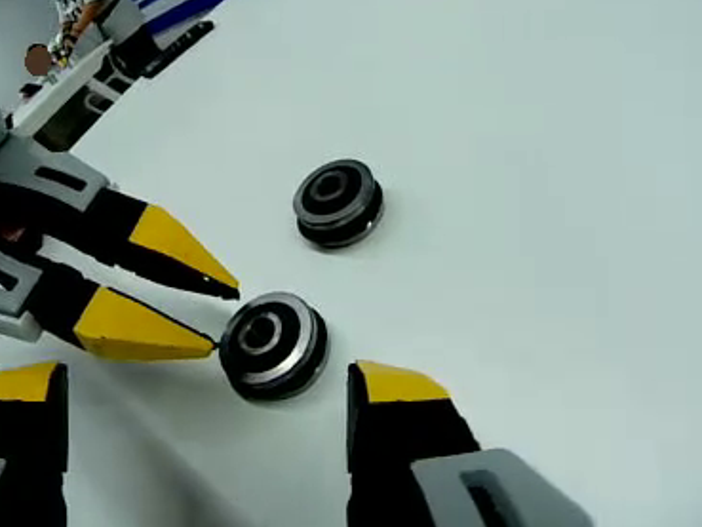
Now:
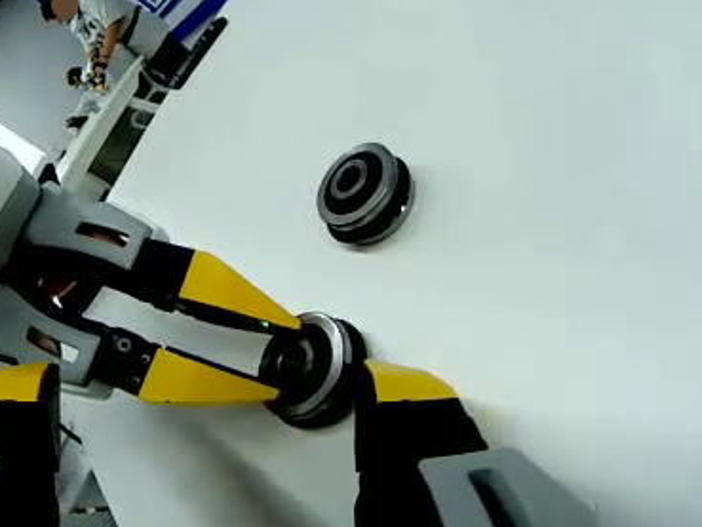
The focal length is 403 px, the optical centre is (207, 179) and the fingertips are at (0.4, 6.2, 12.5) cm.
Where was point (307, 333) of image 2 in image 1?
[277, 310]
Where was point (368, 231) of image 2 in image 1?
[338, 234]
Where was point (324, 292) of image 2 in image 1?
[288, 281]
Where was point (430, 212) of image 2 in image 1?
[399, 230]
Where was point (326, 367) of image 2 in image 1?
[289, 346]
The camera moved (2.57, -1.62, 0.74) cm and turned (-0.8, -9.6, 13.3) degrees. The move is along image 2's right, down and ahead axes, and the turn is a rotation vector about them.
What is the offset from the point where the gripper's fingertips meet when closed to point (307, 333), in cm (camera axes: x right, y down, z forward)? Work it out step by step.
Same point in image 1: (277, 310)
Lens distortion: small
Corrected for the turn = (277, 310) rotated by (0.8, 9.6, -13.3) degrees = (378, 282)
Shift in x = 378 − 307 = 71 px
Pixels from centre = 378 − 207 = 171 px
Depth = (focal length × move right − pixels from centre × move ahead) ÷ shift = (403 × 2.57 − 171 × 0.74) ÷ 71 = (1035.71 − 126.54) ÷ 71 = 909.17 ÷ 71 = 12.8 cm
Right of the camera ≈ 3.4 cm
Down from the camera ≈ 5.3 cm
Offset = (right, down, depth) − fingertips = (3.4, 5.3, 12.8) − (0.4, 6.2, 12.5) = (3.0, -0.9, 0.3) cm
Between the fingers? maybe
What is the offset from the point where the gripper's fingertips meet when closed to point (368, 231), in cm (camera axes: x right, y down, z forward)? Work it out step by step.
Same point in image 1: (338, 234)
Lens distortion: small
Corrected for the turn = (338, 234) rotated by (0.8, 9.6, -13.3) degrees = (426, 190)
Shift in x = 426 − 368 = 58 px
Pixels from centre = 426 − 207 = 219 px
Depth = (focal length × move right − pixels from centre × move ahead) ÷ shift = (403 × 2.57 − 219 × 0.74) ÷ 58 = (1035.71 − 162.06) ÷ 58 = 873.65 ÷ 58 = 15.1 cm
Right of the camera ≈ 6.4 cm
Down from the camera ≈ 2.1 cm
Offset = (right, down, depth) − fingertips = (6.4, 2.1, 15.1) − (0.4, 6.2, 12.5) = (6.0, -4.1, 2.6) cm
Between the fingers? no
